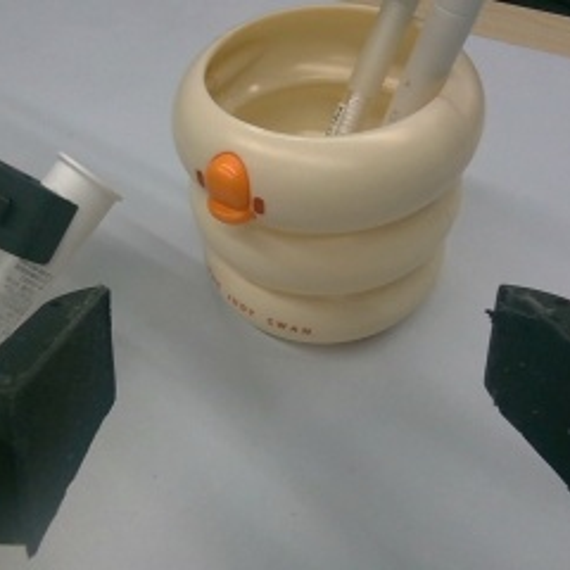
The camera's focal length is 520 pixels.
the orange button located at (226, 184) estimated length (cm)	2.0
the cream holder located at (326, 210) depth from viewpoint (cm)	14.6
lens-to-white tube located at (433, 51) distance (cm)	14.6
